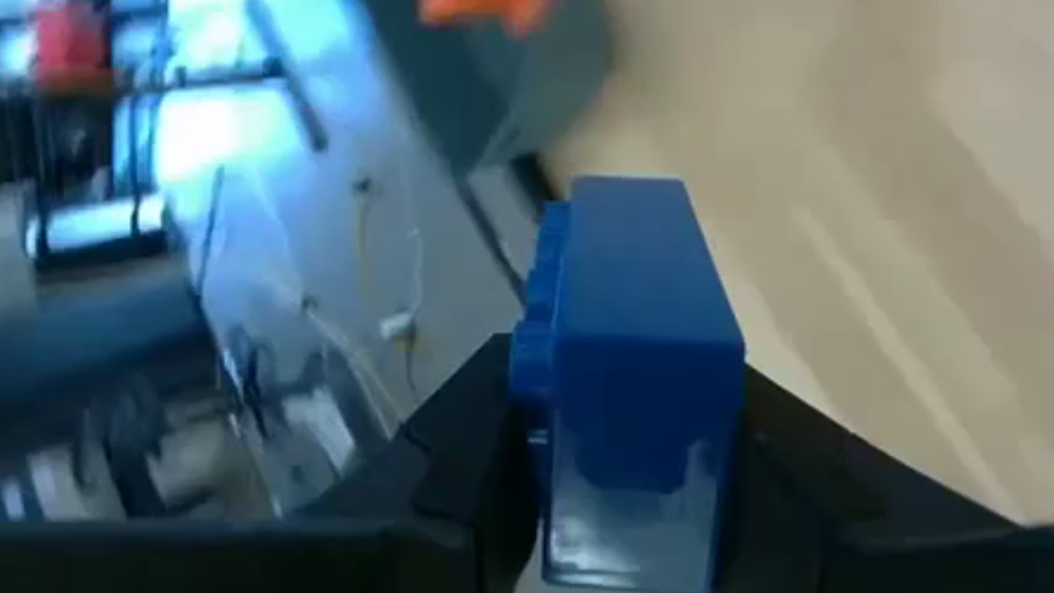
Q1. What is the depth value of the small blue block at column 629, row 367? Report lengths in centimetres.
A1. The camera is 7.4 centimetres from the small blue block at column 629, row 367.

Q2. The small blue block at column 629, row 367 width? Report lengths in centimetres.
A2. About 2.3 centimetres across.

